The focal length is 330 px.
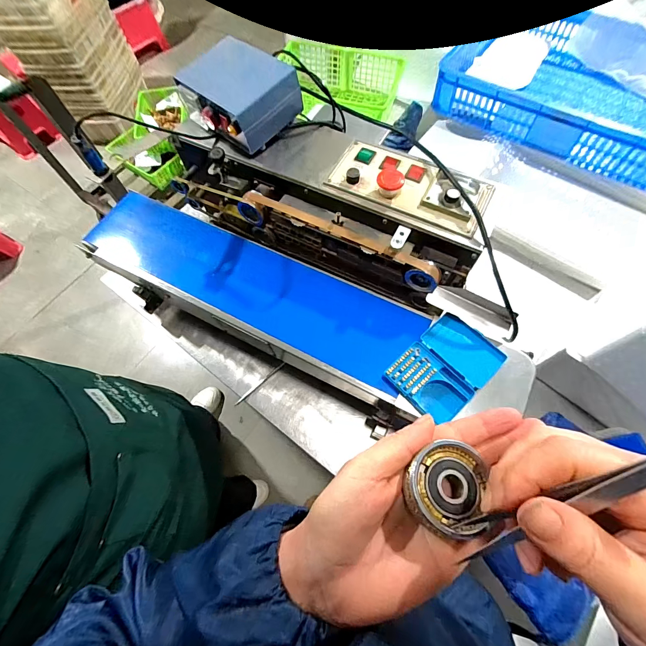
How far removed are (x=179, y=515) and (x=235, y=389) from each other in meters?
0.219

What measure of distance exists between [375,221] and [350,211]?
0.134ft

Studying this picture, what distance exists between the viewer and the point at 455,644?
18.3cm

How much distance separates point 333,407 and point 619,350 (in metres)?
0.430

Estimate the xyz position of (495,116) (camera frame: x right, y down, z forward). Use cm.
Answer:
(39.3, -46.9, 75.7)

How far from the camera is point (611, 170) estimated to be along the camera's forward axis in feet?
2.309

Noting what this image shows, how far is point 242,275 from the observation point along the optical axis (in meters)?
0.559

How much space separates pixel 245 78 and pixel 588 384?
0.719 meters

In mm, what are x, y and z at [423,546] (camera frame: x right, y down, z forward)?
(55, 124, 184)

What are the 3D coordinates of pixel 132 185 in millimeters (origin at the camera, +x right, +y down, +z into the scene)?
(-829, -599, 1450)

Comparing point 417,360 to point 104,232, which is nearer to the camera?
point 417,360

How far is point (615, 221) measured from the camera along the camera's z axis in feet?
2.605

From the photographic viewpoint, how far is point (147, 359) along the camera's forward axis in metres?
1.437

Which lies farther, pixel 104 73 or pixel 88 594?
pixel 104 73

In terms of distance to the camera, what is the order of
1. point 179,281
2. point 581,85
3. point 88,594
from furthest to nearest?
point 581,85, point 179,281, point 88,594

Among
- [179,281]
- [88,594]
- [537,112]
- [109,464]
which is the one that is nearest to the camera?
[88,594]

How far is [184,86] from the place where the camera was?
0.495m

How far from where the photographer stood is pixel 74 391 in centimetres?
38.6

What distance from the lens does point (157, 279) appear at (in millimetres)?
570

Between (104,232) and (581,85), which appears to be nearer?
(104,232)

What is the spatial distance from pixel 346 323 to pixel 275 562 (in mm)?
362

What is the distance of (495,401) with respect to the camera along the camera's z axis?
0.460m

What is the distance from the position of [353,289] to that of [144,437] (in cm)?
36.8
